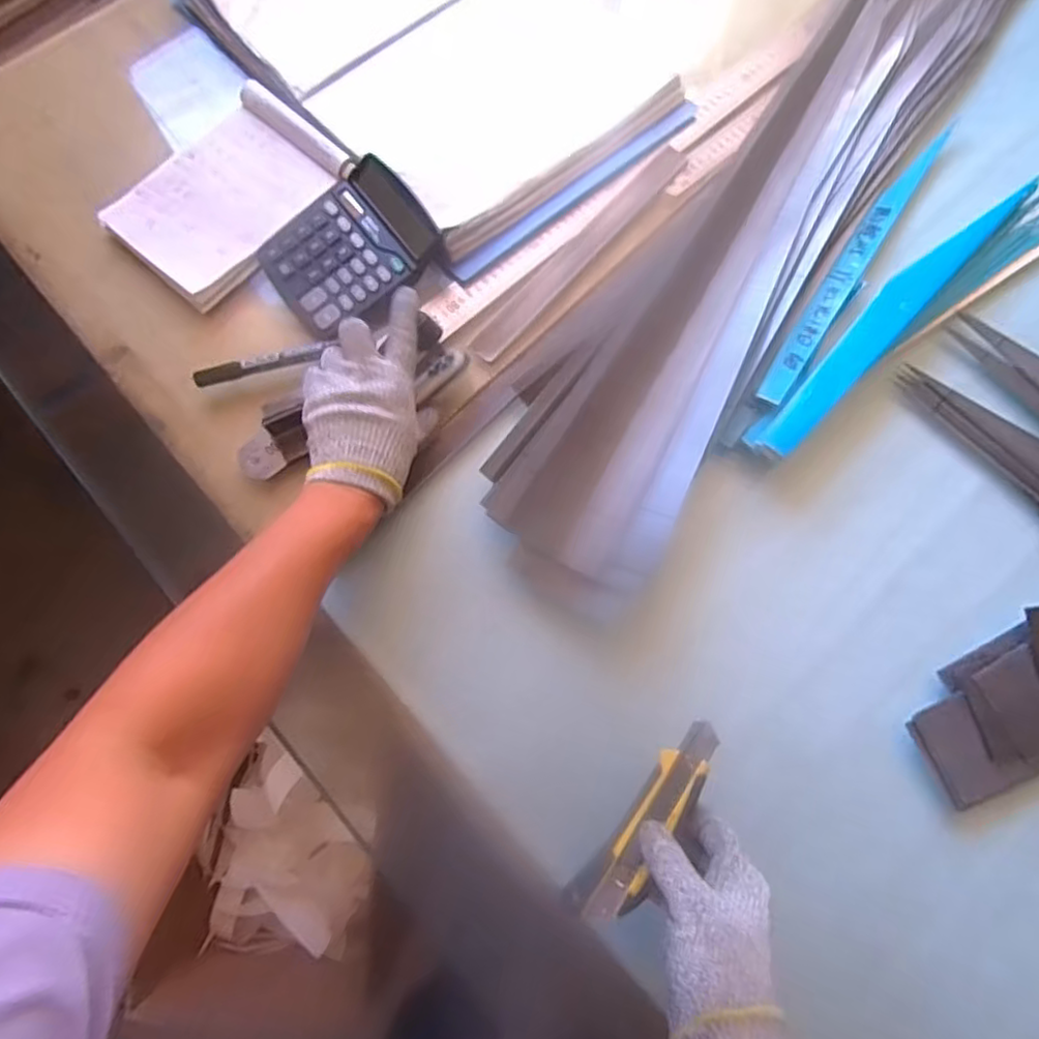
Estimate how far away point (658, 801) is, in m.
0.427
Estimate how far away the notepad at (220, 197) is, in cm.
61.9
